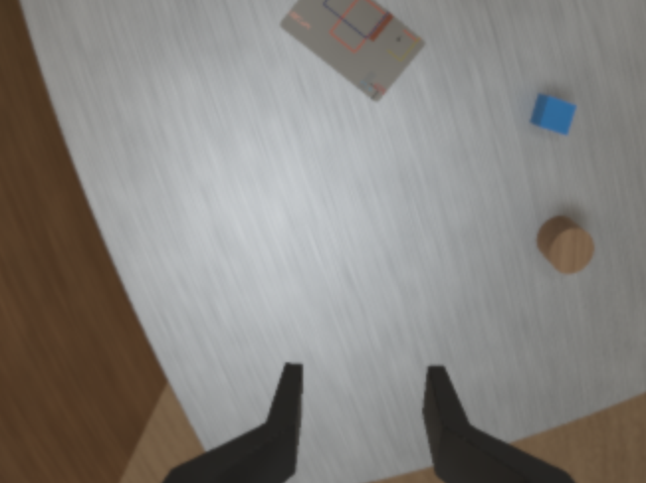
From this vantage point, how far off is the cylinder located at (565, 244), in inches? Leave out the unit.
15.2
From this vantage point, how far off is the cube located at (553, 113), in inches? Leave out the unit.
14.4
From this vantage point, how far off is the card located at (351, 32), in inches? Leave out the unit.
14.7
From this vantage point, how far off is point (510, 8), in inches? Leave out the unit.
14.4
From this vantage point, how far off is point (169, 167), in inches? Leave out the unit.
16.1
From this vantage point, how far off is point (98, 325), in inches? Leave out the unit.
27.1
